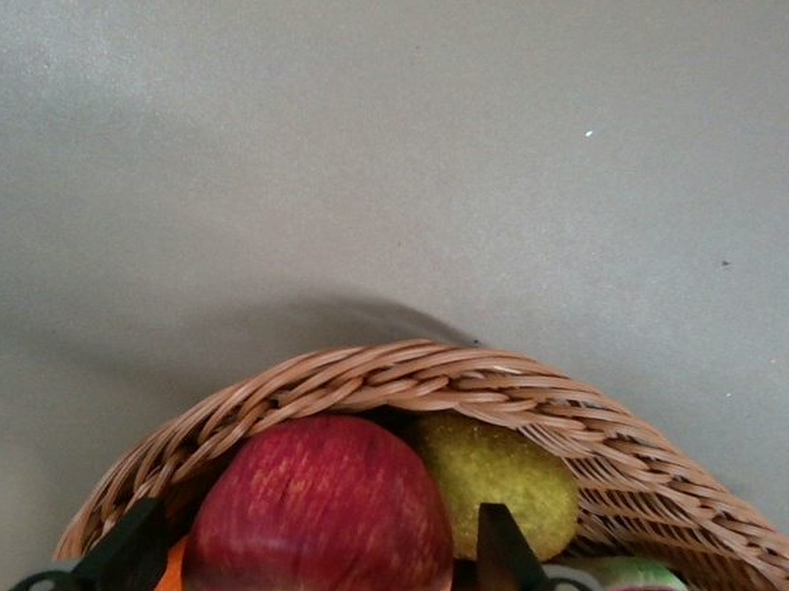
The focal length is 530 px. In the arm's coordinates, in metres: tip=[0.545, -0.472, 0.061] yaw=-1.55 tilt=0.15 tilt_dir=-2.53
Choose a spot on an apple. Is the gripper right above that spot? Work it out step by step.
Apple: at (320, 545)
Where the gripper would land: (323, 533)
Offset right in the picture ≈ -0.001 m
Offset up in the picture ≈ 0.022 m (measured parallel to the ground, though from here the point appears below the landing spot)
Picture right, in the arm's axes = (cos(yaw), sin(yaw)) = (cos(-1.55), sin(-1.55)) = (0.021, -1.000)
Picture up, in the arm's axes = (-sin(yaw), cos(yaw)) = (1.000, 0.021)
Move = offset right * picture right + offset up * picture up = -0.001 * (0.021, -1.000) + 0.022 * (1.000, 0.021) = (0.022, 0.001) m
Goal = tip + move = (0.545, -0.472) + (0.022, 0.001) = (0.567, -0.471) m
Length of the move = sqrt(0.022^2 + 0.001^2) = 0.022 m
Lined up (within 0.02 m)? 0.022 >= 0.02, so no
